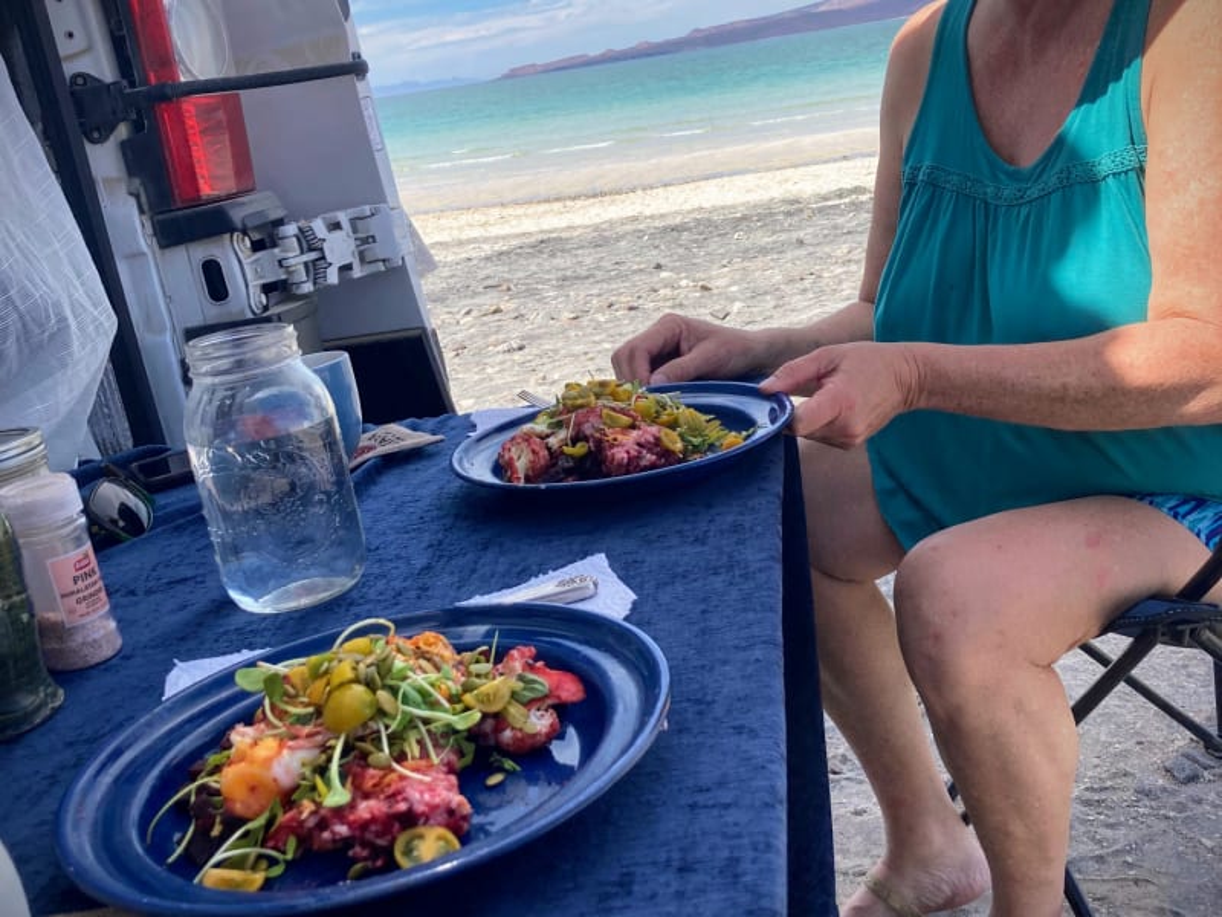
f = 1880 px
Q: Say how far the van door latch at (323,251) is from the white napkin at (593,567). Give it in meters.
A: approximately 0.84m
Q: Not the pixel distance, the real one: how far is the food on plate at (364,754) from the glass mason jar at (269,469)? Give it in meters.
A: approximately 0.30m
Q: what depth is the blue oval plate at (692,395) at
Give it in meters.
A: approximately 1.41m
Q: Between the spot at pixel (1186,243) and the blue oval plate at (692,395), how far is it? Give it in meters.
A: approximately 0.37m
